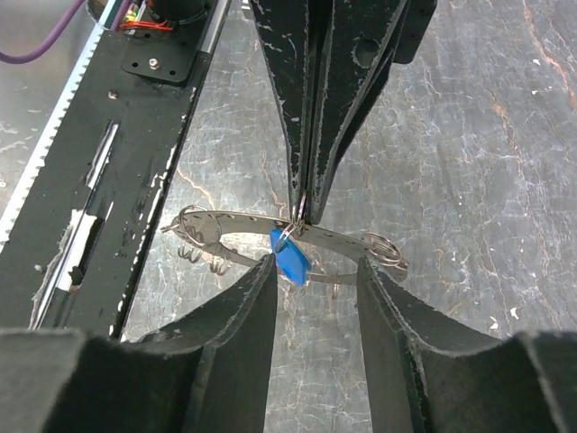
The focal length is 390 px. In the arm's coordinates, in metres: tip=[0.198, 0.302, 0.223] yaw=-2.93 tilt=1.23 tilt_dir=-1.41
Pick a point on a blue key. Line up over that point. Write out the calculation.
Blue key: at (292, 259)
Going straight down, the gripper lands at: (307, 278)
Offset right in the picture ≈ -0.008 m
Offset up in the picture ≈ 0.007 m
Picture right, in the arm's axes = (cos(yaw), sin(yaw)) = (cos(-2.93), sin(-2.93)) = (-0.978, -0.210)
Picture up, in the arm's axes = (-sin(yaw), cos(yaw)) = (0.210, -0.978)
Move = offset right · picture right + offset up · picture up = -0.008 · (-0.978, -0.210) + 0.007 · (0.210, -0.978) = (0.009, -0.005) m
Target = tip + move = (0.198, 0.302) + (0.009, -0.005) = (0.207, 0.297) m
Distance to move = √(0.009² + (-0.005)²) = 0.010 m
Lined up to begin with (within 0.02 m)? 0.010 < 0.02, so yes
